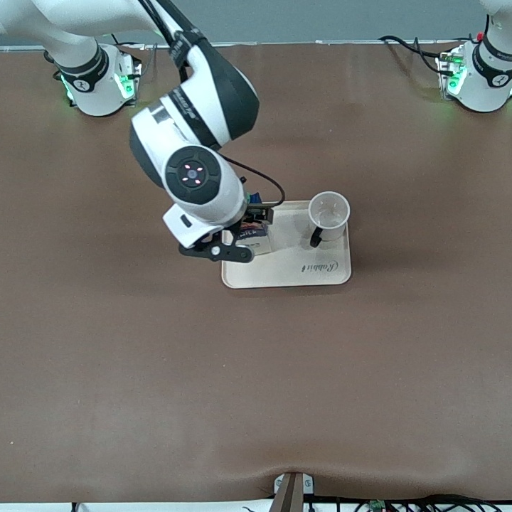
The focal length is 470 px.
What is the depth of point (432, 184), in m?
1.19
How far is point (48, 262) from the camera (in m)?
1.14
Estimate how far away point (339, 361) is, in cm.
104.1
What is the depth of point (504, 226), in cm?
114.6
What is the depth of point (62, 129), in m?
1.27
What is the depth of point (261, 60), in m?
1.33
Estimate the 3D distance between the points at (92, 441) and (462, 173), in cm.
107.4
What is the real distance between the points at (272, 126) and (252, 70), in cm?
19.8
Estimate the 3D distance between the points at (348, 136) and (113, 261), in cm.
67.8
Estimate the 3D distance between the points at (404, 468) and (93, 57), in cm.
117.2
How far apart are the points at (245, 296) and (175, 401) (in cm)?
27.7
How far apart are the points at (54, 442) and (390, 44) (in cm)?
132.9
